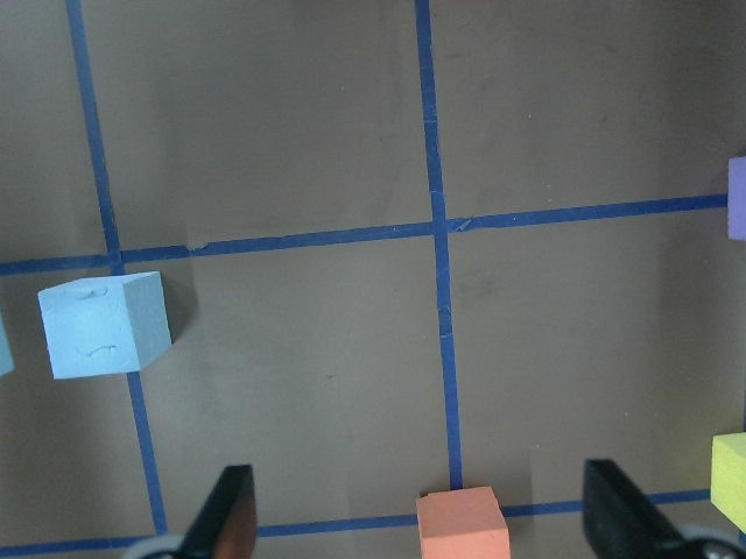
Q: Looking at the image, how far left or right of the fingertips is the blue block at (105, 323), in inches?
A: About 7.4 in to the left.
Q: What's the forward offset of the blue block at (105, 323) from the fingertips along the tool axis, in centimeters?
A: 19.2 cm in the pointing direction.
